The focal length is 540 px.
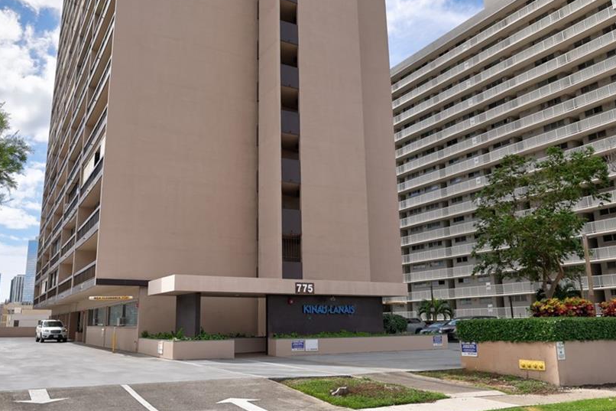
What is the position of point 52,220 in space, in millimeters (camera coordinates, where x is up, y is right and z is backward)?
(-1685, -28296, -58287)

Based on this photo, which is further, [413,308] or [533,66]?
[413,308]

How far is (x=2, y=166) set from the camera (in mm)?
11307

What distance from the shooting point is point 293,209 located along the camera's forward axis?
32.9 m

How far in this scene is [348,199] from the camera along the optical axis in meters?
34.3

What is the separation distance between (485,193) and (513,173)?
2467mm

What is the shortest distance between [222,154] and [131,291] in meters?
10.0

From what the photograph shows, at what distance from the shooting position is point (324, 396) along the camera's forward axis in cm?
1302

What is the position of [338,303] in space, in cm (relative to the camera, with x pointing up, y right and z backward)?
(-555, 165, -3096)

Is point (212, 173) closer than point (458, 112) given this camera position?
Yes

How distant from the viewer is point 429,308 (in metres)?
66.5

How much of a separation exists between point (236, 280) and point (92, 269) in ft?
36.9

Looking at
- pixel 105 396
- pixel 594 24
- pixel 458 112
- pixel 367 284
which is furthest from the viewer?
pixel 458 112

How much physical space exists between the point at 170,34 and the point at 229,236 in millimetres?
13204

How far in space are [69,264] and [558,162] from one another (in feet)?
125

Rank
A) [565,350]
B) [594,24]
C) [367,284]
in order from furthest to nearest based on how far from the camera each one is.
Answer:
1. [594,24]
2. [367,284]
3. [565,350]

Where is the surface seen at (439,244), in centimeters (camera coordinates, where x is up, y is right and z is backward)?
(-499, 1676, -7059)

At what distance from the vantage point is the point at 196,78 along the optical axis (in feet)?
111

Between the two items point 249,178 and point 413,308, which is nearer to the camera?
point 249,178

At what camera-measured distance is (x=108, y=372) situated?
17882mm

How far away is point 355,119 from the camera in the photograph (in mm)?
36016

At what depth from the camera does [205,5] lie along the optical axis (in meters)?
35.2

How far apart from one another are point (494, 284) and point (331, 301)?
3450 cm
